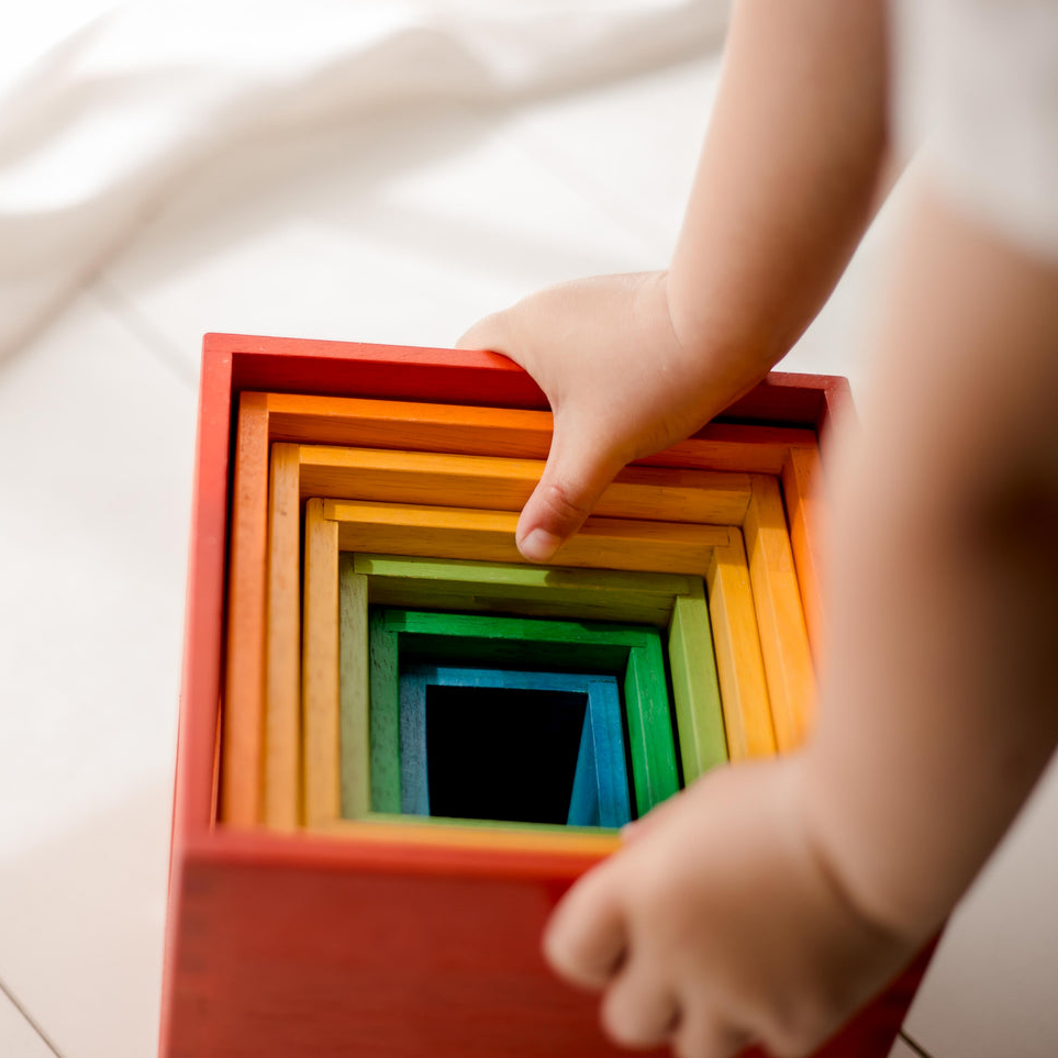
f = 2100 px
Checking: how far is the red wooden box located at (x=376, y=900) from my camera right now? Maybe 48 cm.
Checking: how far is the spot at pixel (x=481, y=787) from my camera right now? Maybe 62 cm.
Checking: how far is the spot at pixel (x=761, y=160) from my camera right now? Maybe 50 cm.
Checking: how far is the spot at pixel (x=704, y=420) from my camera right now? Maybe 55 cm.
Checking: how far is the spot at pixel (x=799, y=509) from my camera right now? Maybe 55 cm.
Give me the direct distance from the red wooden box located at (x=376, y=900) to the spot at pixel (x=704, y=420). I get 16 cm.
